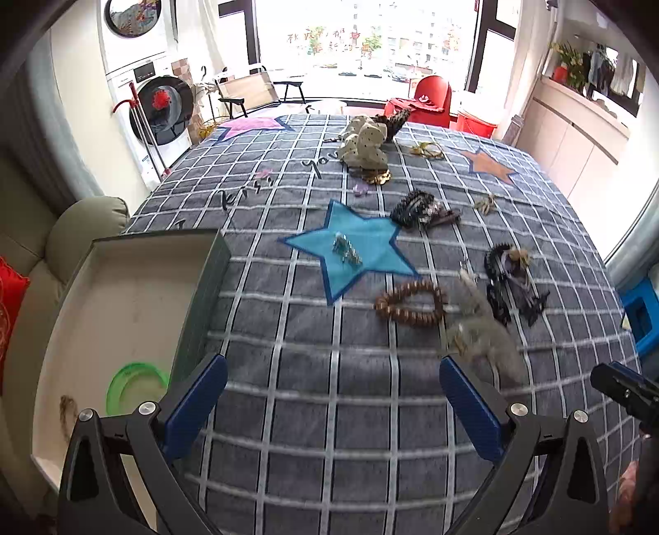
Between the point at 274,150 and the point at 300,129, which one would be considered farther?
the point at 300,129

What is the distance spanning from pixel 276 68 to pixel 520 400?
2379 mm

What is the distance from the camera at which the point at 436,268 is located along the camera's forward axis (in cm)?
22.8

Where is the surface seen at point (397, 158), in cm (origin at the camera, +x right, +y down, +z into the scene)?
(10.0, -18.9, 35.0)

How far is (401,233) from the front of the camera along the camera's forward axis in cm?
25.4

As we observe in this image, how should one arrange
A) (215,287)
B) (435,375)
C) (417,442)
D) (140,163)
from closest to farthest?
(417,442) → (435,375) → (215,287) → (140,163)

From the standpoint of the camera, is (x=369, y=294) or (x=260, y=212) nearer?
(x=369, y=294)

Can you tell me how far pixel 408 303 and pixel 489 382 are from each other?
0.097 metres

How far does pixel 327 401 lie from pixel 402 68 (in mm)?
2270

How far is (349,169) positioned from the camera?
1.047 ft

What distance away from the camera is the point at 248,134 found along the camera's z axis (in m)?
0.423

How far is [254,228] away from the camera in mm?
258

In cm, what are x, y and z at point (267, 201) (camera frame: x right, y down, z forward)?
(-7.7, -9.6, 28.5)

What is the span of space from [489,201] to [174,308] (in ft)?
1.318

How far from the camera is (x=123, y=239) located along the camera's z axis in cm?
21.7

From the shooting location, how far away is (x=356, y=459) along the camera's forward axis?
13.8 centimetres

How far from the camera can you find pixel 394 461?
136 mm
